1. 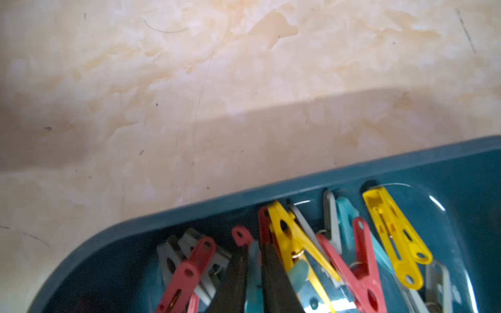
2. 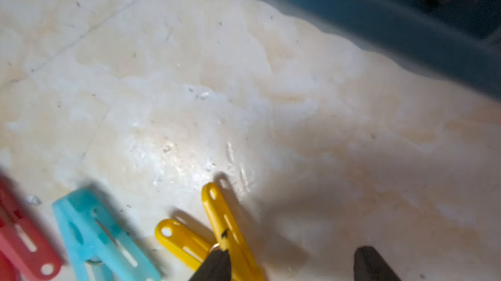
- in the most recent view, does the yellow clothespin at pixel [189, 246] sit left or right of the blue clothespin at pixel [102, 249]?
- right
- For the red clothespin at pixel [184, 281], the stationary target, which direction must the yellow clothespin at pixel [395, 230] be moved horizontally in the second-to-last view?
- left
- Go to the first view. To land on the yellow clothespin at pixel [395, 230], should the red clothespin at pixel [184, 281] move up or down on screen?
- up
